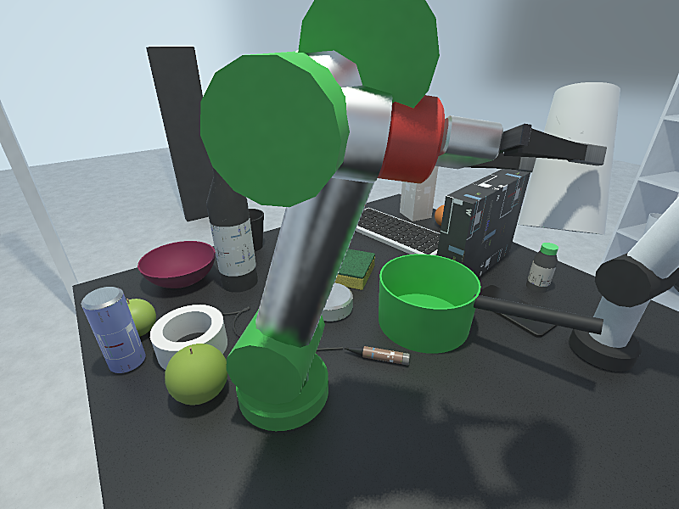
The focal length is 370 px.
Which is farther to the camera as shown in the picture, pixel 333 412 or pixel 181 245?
pixel 181 245

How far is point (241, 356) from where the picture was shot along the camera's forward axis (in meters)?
0.445

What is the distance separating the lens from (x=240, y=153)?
257 millimetres

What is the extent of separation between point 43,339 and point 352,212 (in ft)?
6.219

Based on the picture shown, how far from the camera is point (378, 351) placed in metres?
0.594

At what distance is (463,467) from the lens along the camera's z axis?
0.450 m

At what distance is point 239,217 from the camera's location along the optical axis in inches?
27.30

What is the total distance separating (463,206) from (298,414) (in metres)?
0.447

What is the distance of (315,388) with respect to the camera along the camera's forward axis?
50.9 cm

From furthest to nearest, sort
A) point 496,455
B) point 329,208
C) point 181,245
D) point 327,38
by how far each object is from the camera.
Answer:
point 181,245, point 496,455, point 329,208, point 327,38

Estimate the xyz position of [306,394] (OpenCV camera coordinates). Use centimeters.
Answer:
(-4.4, 19.1, 50.1)

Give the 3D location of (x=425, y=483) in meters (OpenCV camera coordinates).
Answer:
(0.101, 0.270, 0.433)

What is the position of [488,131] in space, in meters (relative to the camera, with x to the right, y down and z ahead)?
(0.106, -0.088, 0.264)

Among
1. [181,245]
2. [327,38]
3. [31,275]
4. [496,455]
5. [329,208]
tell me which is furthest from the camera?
[31,275]

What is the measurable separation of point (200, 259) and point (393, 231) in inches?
19.02

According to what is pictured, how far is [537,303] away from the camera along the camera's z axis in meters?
0.733

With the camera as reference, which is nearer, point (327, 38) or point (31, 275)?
point (327, 38)

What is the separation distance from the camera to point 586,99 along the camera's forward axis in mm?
287

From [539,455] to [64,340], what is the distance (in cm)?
188.5

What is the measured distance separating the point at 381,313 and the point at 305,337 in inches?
9.14

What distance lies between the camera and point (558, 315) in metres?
0.523

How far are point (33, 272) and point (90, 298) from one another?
2.119 meters

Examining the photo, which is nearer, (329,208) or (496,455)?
(329,208)
